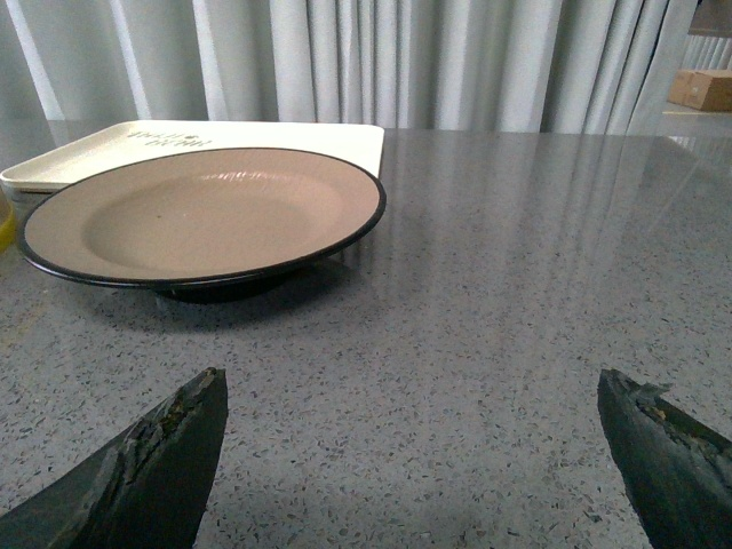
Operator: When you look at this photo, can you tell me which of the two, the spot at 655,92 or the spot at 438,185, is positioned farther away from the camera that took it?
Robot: the spot at 655,92
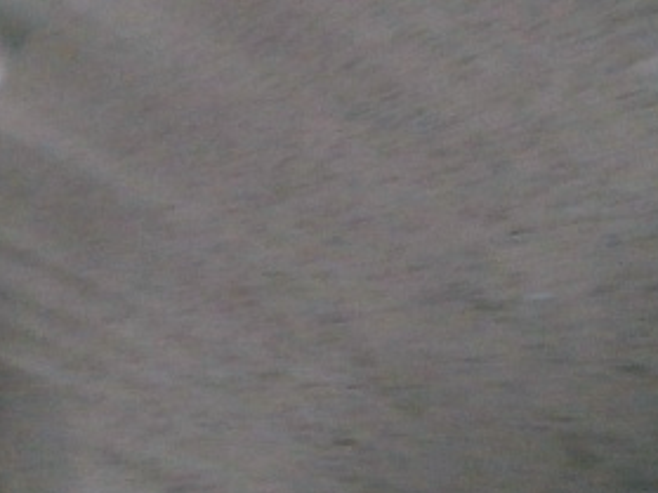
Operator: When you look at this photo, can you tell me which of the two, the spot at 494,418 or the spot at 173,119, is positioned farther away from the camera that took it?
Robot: the spot at 173,119
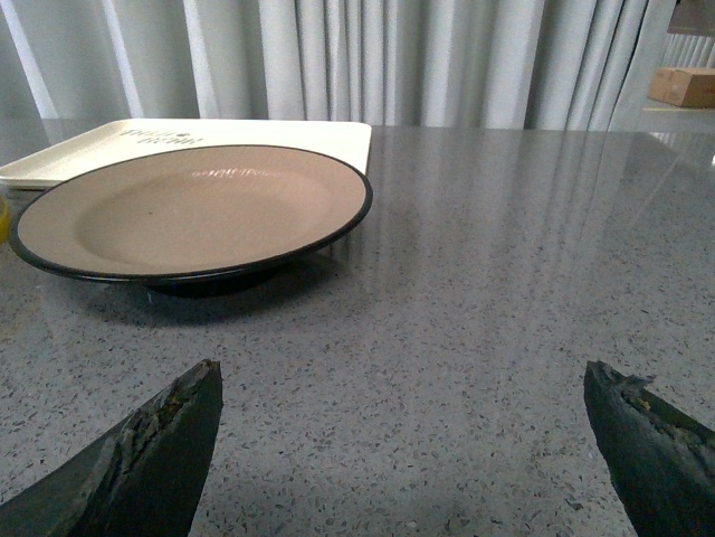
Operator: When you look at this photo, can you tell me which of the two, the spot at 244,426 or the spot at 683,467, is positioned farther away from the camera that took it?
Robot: the spot at 244,426
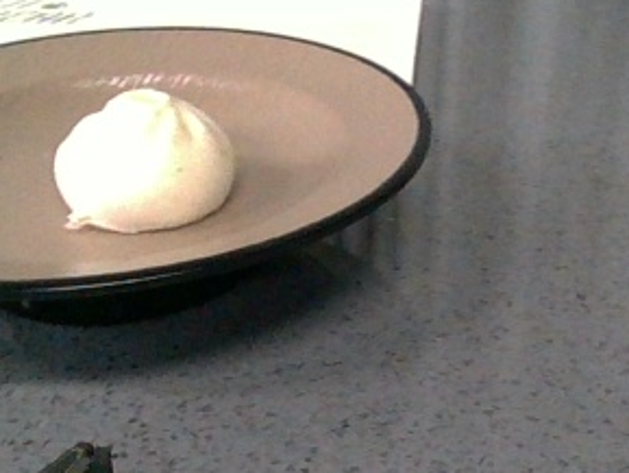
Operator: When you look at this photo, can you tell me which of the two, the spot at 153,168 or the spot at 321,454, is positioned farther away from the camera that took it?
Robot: the spot at 153,168
